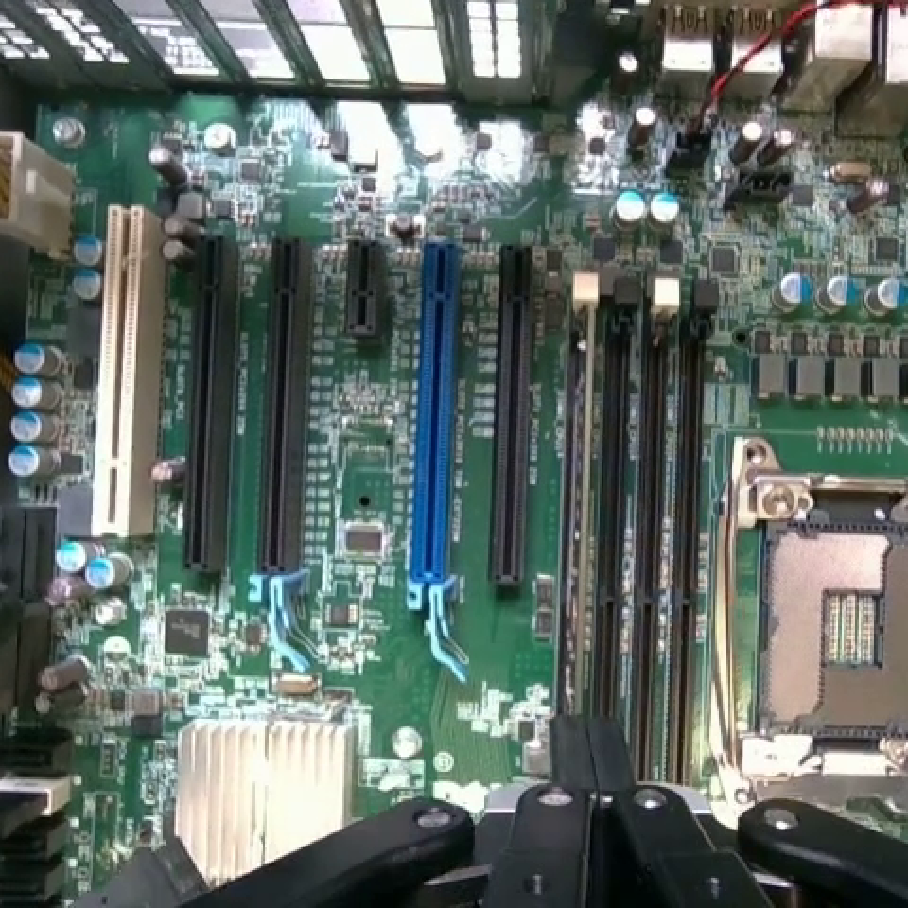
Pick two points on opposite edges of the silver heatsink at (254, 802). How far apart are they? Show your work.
Actual size ≈ 4.6 cm
Edges: (176, 801), (350, 804)
Apparent size = √((350 − 176)² + (804 − 801)²) = 174 px
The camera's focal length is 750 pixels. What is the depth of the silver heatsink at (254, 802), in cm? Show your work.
Depth = focal length × actual size ÷ apparent size = 750 × 4.6 ÷ 174 = 19.8 cm
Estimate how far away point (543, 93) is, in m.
0.21
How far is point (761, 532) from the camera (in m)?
0.21
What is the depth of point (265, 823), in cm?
19.8
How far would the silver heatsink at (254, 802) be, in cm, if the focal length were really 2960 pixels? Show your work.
Depth = focal length × actual size ÷ apparent size = 2960 × 4.6 ÷ 174 = 78.3 cm
